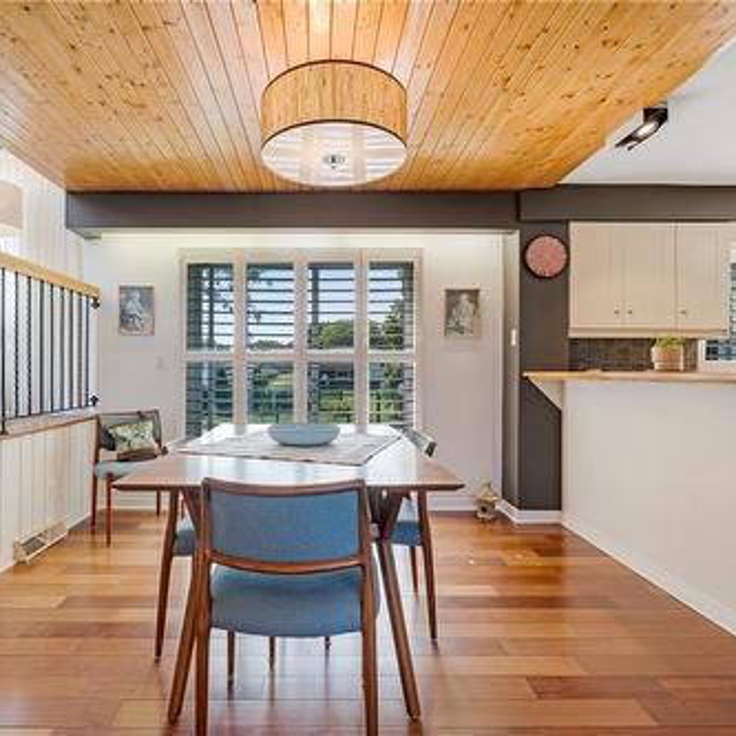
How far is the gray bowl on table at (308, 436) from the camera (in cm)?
234.4
